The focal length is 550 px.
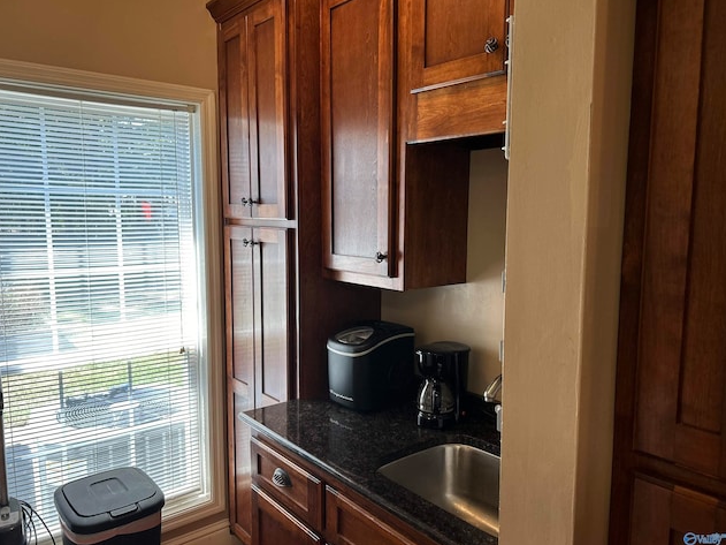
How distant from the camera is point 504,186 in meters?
1.83

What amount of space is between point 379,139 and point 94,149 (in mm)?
1258

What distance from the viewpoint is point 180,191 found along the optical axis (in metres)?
2.49

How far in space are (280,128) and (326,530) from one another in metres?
1.39

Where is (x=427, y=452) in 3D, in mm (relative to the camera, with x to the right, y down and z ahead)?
(205, 571, 1744)

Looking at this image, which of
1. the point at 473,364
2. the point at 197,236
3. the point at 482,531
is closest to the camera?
the point at 482,531

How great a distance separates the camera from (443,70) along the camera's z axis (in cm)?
155

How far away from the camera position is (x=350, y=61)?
1.86 meters

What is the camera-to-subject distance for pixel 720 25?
744 mm

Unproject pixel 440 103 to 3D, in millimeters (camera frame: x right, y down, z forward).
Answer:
(222, -487, 1579)

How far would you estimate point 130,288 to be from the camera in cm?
239

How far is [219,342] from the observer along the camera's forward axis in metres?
2.61

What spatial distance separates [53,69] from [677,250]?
2.20 meters

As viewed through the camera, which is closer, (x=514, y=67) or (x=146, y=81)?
(x=514, y=67)

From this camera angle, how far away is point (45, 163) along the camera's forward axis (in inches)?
84.7

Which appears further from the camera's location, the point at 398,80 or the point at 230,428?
the point at 230,428

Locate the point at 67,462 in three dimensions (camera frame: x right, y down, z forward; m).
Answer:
(-1.24, 0.79, 2.29)

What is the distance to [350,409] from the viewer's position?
6.68ft

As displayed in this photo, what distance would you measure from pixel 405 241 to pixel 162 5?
152 centimetres

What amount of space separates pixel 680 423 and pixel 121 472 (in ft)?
6.74

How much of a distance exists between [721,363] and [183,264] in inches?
86.9

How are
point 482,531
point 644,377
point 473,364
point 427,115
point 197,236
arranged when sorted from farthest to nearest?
point 197,236, point 473,364, point 427,115, point 482,531, point 644,377

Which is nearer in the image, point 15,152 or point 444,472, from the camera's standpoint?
point 444,472
